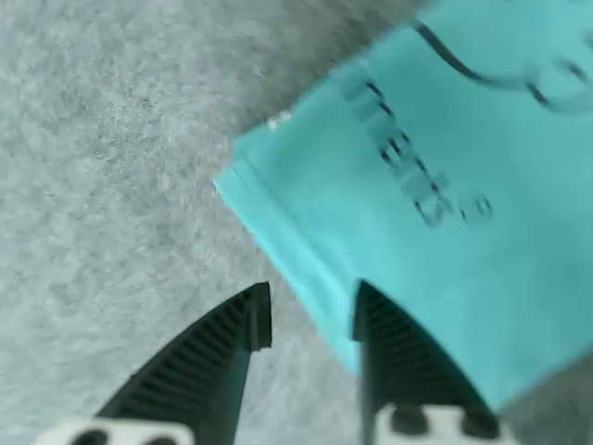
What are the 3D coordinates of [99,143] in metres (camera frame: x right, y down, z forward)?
(-0.099, -0.041, 0.213)

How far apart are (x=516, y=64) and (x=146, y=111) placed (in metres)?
0.166

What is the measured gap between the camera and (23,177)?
0.734 ft

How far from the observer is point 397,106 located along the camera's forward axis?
170 mm

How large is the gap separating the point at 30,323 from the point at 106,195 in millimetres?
91

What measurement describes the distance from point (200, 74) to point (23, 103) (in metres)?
0.097

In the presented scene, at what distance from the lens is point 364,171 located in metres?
0.175

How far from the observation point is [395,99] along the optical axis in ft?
0.555

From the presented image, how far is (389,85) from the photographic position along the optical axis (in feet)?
0.551

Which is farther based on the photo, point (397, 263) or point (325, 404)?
point (325, 404)

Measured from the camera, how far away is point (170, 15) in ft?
0.647

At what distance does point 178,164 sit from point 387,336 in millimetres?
145

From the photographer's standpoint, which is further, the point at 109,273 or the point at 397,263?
the point at 109,273

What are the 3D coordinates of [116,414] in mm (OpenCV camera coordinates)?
(-34, 36, 79)

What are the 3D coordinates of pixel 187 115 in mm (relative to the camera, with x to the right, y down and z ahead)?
(-52, -53, 204)

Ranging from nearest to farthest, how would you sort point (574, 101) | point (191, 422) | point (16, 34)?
1. point (191, 422)
2. point (574, 101)
3. point (16, 34)

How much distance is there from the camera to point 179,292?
8.72 inches

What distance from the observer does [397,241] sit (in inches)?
7.06

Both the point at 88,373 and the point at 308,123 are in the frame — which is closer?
the point at 308,123

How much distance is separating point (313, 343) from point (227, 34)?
15.6 cm

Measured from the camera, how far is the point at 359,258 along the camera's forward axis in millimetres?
181

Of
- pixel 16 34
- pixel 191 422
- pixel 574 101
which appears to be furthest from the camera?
pixel 16 34

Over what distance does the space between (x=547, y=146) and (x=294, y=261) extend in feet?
0.374
